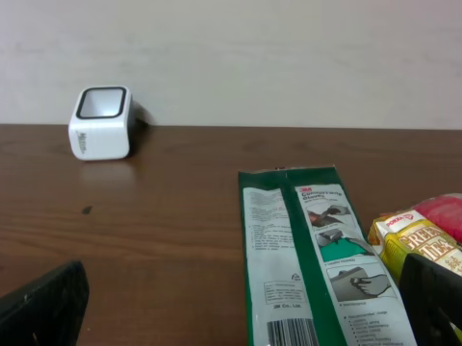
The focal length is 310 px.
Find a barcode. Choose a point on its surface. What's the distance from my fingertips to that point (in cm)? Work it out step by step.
Where the fingertips would meet: pixel (236, 286), depth ≈ 9.5 cm
Barcode: pixel (291, 332), depth ≈ 23.9 cm
Ahead = object depth − fingertip depth = 23.9 − 9.5 = 14.4 cm
Right of the fingertips ≈ 4.2 cm
Down from the fingertips ≈ 8.9 cm
Straight-line distance = √(ahead² + right² + down²) = √(14.4² + 4.2² + 8.9²) = 17.4 cm
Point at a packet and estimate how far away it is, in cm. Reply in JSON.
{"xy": [324, 298], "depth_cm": 26.4}
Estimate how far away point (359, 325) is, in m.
0.243
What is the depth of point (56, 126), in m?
0.619
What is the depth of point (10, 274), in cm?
30.5
